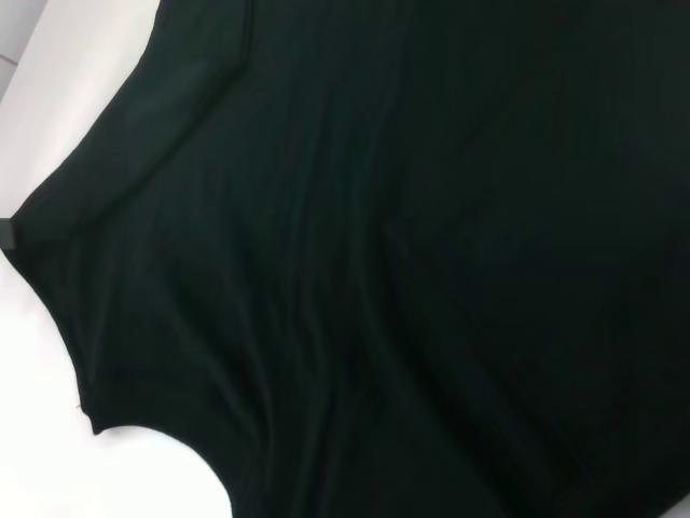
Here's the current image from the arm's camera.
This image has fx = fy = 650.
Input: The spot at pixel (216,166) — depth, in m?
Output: Estimated at 0.41 meters.
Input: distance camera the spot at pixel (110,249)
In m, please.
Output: Approximately 0.46 meters.
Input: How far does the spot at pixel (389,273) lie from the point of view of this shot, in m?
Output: Roughly 0.30 meters.
